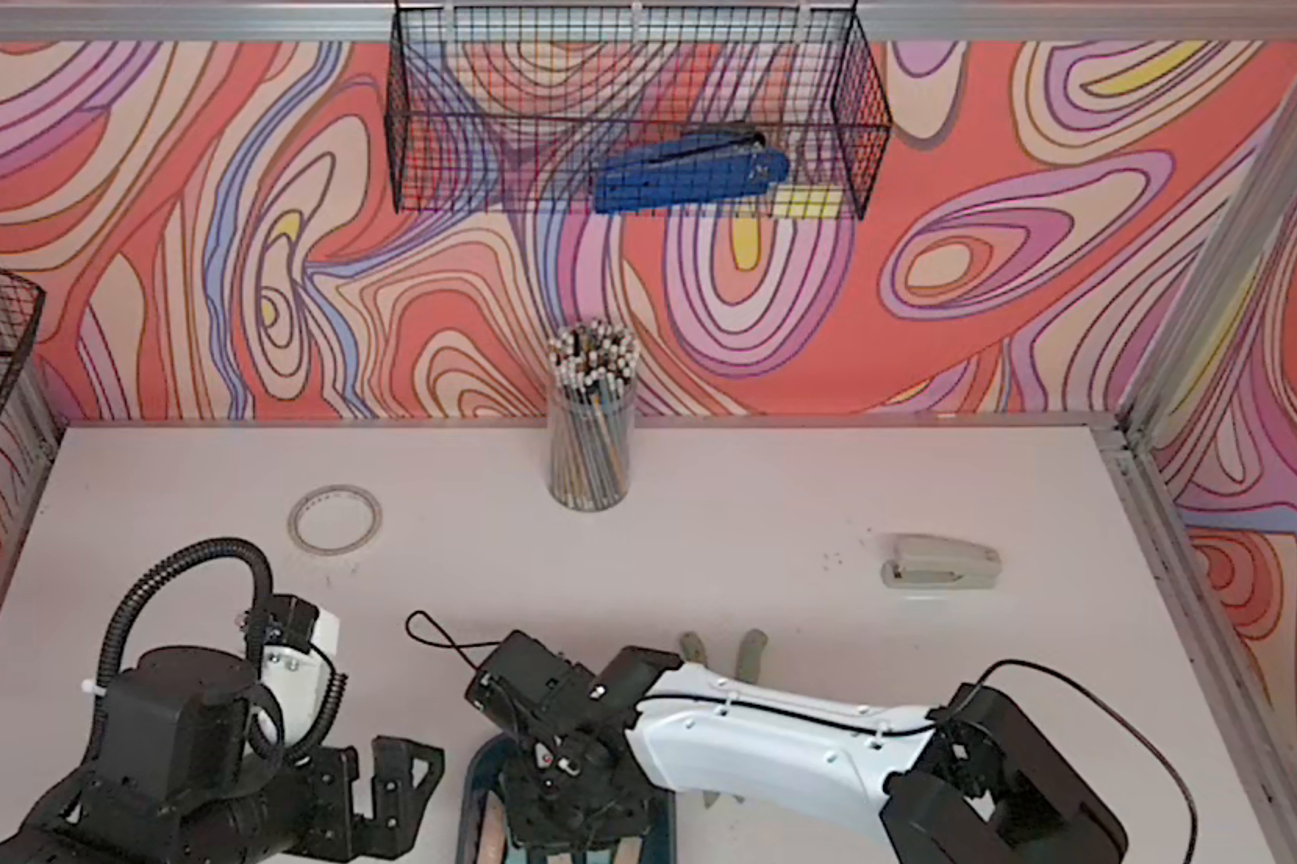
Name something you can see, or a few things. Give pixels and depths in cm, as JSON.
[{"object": "clear pencil cup", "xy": [593, 369], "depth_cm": 102.3}, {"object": "masking tape roll", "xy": [378, 519], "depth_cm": 114.7}]
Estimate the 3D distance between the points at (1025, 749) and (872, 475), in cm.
66.9
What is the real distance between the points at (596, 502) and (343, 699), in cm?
57.6
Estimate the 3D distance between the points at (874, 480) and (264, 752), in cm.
75.6
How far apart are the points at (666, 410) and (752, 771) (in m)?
0.703
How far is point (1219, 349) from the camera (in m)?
1.142
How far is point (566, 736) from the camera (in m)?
0.697
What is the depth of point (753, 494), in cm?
117.0
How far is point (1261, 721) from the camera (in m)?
1.055
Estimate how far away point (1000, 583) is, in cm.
109.4
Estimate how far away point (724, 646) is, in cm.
105.0
